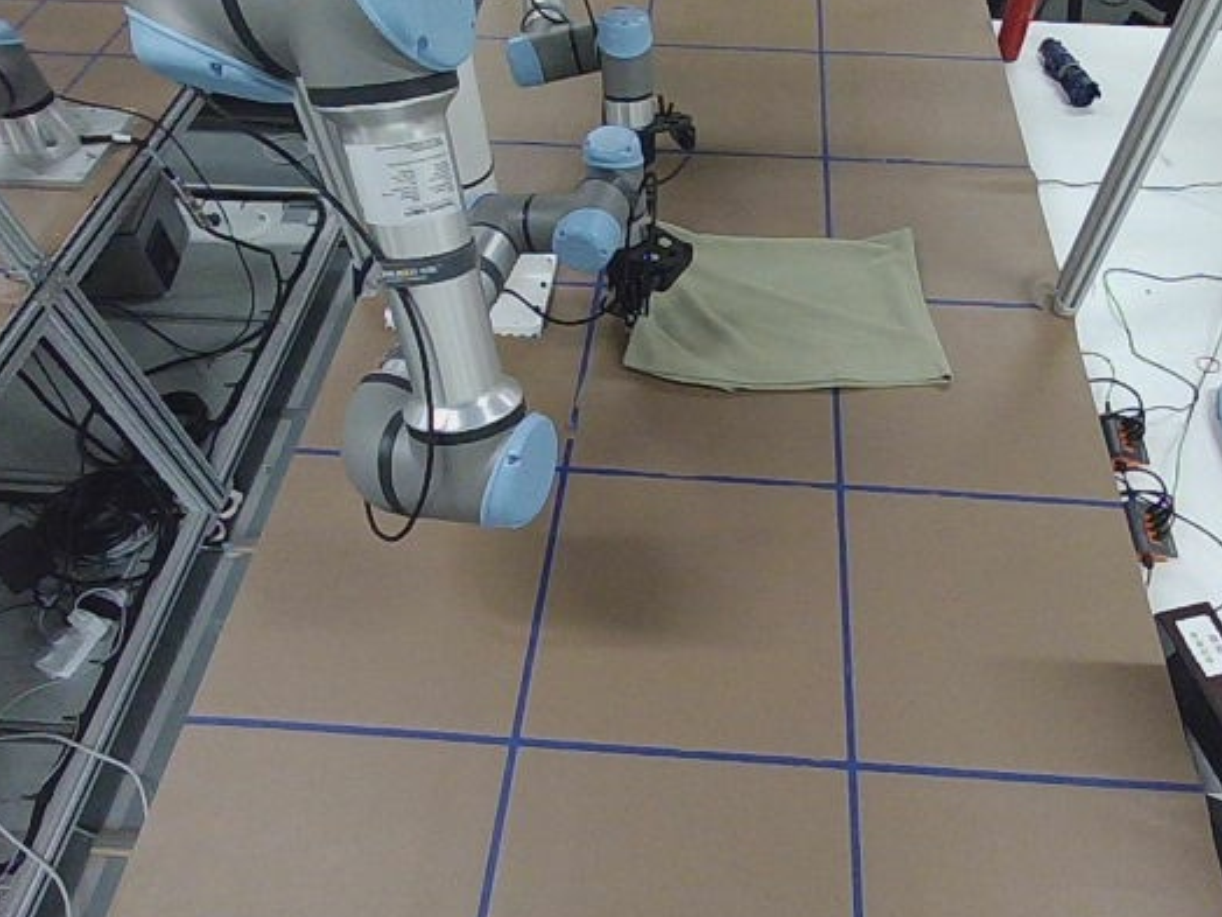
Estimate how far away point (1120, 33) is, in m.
2.184
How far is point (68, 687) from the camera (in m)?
1.820
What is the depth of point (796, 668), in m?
1.073
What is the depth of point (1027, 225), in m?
1.575
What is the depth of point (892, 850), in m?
0.953
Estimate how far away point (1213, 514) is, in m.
1.338
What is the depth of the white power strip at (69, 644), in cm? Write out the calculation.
Endpoints: (43, 673), (95, 616)
Real span ≈ 16.4 cm
Apparent span = √((95 - 43)² + (673 - 616)²) = 77 px
Focal length ≈ 860 px
Distance from the camera = focal length · real span / apparent span = 860 · 16.4 / 77 = 183.2 cm
